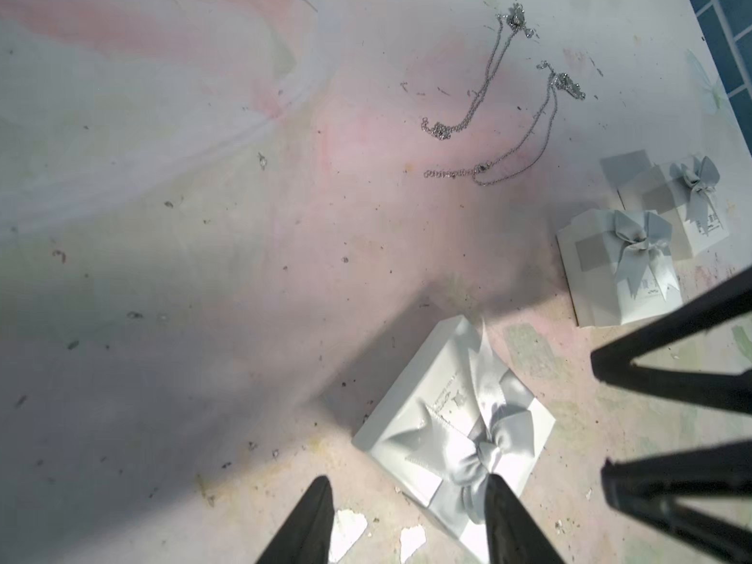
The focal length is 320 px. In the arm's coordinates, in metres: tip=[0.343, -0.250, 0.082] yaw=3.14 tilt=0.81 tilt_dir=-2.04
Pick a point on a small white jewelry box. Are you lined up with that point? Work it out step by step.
Small white jewelry box: at (421, 411)
Where the gripper would land if lowered vertically: (367, 454)
Offset right in the image ≈ 0.022 m
Offset up in the image ≈ 0.014 m
Image right, in the arm's axes = (cos(yaw), sin(yaw)) = (cos(3.14), sin(3.14)) = (-1.000, 0.002)
Image up, in the arm's axes = (-sin(yaw), cos(yaw)) = (-0.002, -1.000)
Move = offset right × image right + offset up × image up = 0.022 × (-1.000, 0.002) + 0.014 × (-0.002, -1.000) = (-0.022, -0.014) m
New position = tip + move = (0.343, -0.250) + (-0.022, -0.014) = (0.321, -0.264) m
Length of the move = √((-0.022)² + (-0.014)²) = 0.026 m
Lined up (within 0.02 m)? 0.026 ≥ 0.02, so no
